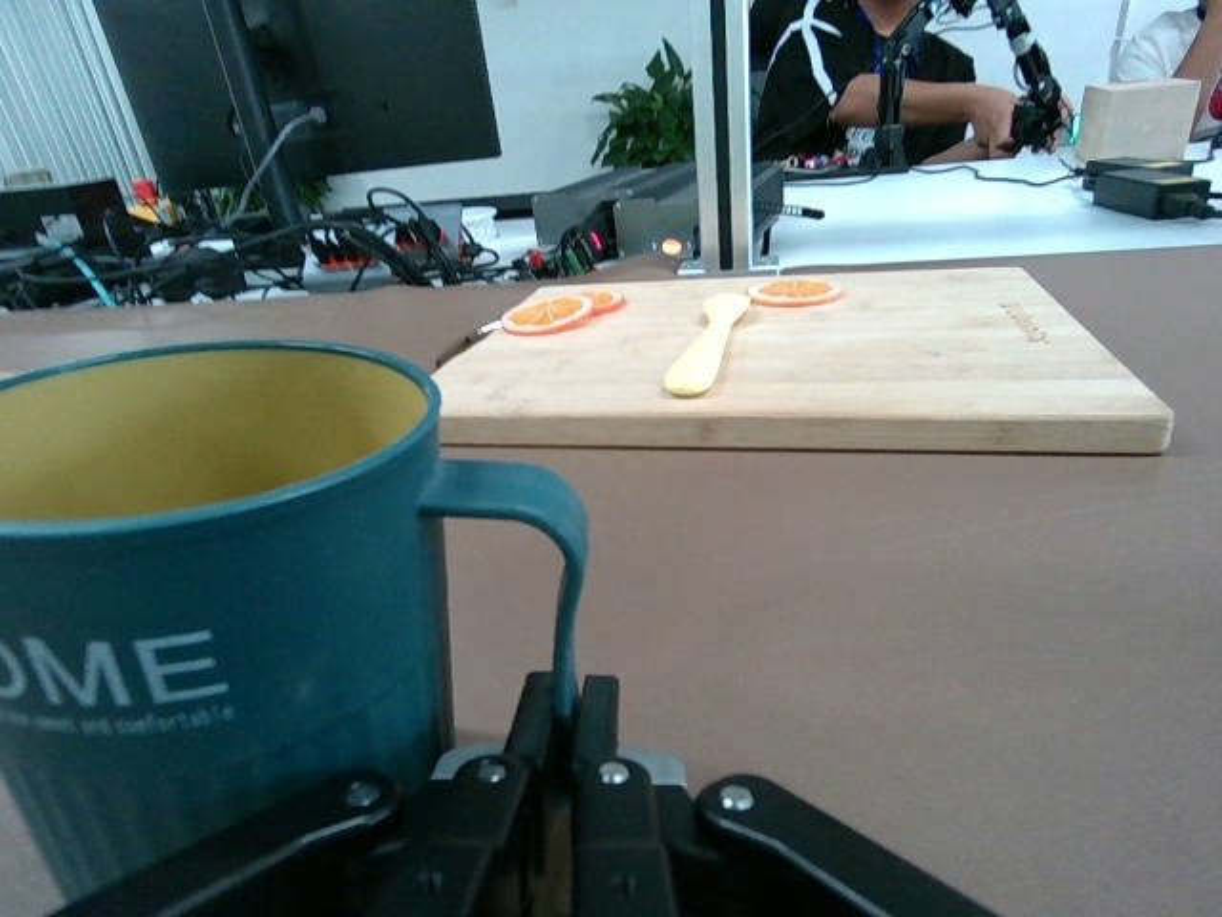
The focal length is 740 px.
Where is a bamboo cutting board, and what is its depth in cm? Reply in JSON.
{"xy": [927, 362], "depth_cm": 34.2}
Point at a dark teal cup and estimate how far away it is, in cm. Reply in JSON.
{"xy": [226, 631], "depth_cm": 9.4}
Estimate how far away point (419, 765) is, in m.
0.125
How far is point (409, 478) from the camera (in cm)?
10.9
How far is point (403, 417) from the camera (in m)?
0.137
